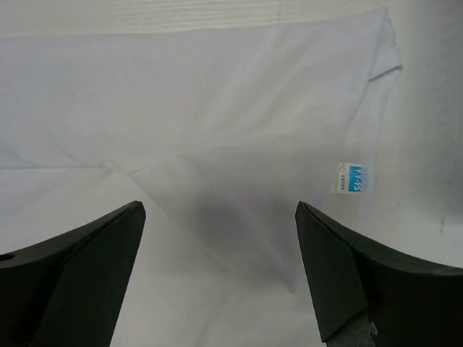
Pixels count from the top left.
> Is the end effector's horizontal position to the left of the small blue label? Return JSON.
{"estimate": true}
> Horizontal direction for moving the small blue label to the fabric at column 222, row 126? (left/right)
Return JSON.
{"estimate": "left"}
> Would the fingertips move past the small blue label with the gripper advancing 2 inches? Return JSON.
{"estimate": false}
